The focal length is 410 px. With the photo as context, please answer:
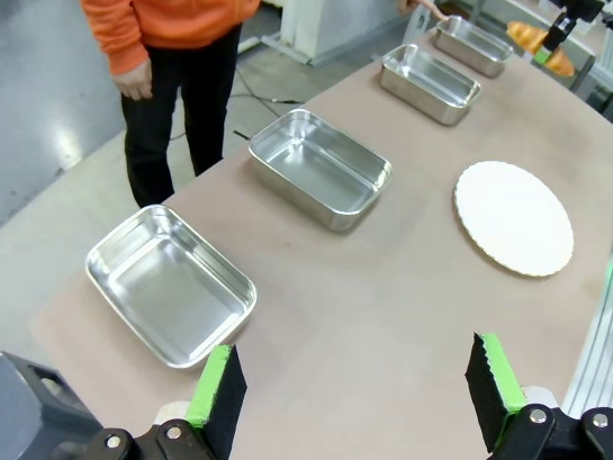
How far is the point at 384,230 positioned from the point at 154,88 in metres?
0.727

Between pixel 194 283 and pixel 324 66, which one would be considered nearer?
pixel 194 283

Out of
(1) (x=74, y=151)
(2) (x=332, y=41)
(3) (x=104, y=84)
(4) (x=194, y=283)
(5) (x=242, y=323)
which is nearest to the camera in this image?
(5) (x=242, y=323)

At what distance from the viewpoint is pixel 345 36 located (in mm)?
2346

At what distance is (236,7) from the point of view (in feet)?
2.707

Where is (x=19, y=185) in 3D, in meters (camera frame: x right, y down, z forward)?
(-1.370, -0.223, 1.609)

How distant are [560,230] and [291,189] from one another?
17.72 inches

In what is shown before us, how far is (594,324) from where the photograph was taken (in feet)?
2.212

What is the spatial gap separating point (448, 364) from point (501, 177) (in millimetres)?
352

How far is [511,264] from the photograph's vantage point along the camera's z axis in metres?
0.536

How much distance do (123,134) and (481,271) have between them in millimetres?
1805

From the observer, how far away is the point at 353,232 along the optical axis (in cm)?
55.2

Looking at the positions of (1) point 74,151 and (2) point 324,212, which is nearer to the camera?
(2) point 324,212

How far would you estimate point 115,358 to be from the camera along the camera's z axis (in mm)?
416

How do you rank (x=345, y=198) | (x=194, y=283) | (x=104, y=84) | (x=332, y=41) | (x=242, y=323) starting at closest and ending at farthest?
(x=242, y=323) → (x=194, y=283) → (x=345, y=198) → (x=104, y=84) → (x=332, y=41)

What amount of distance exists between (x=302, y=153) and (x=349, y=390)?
0.351 metres

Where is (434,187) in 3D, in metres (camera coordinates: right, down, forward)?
(0.201, -0.068, 0.620)

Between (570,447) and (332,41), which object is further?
(332,41)

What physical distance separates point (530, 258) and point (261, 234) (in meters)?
0.399

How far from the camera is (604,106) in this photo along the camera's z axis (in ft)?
6.356

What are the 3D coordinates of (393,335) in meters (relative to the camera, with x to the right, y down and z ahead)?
(0.104, 0.128, 0.475)

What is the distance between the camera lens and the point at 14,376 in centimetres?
73.3

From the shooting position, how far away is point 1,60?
212.2 centimetres
